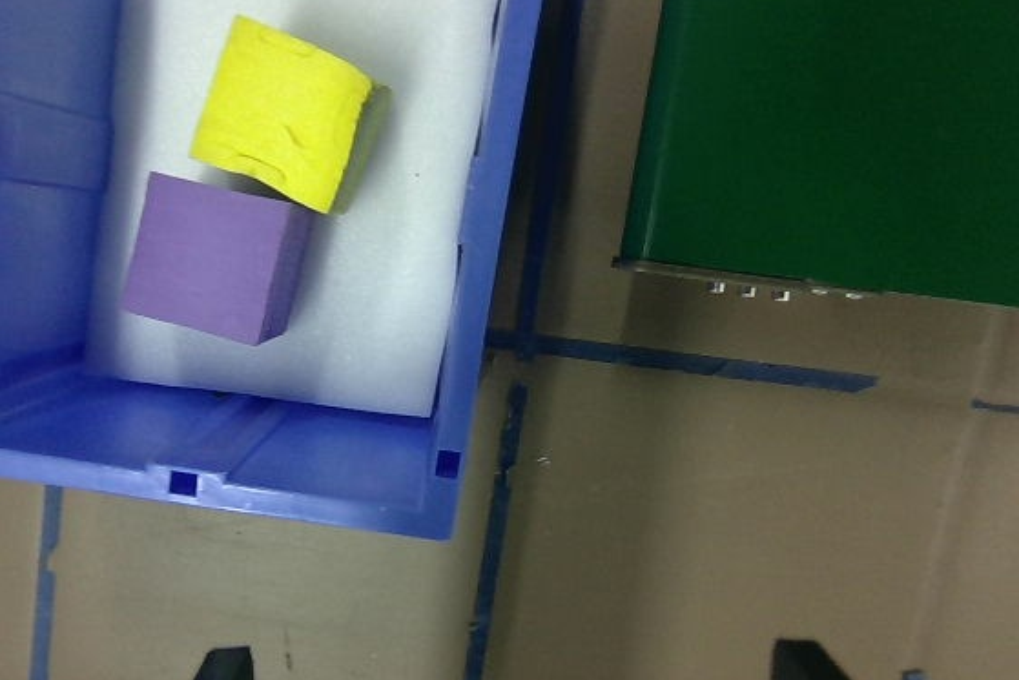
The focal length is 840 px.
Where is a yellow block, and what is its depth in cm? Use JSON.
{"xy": [281, 113], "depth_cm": 33.3}
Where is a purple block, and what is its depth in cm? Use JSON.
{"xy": [214, 257], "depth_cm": 34.9}
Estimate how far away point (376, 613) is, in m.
0.456
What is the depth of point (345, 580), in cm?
45.3
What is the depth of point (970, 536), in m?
0.444
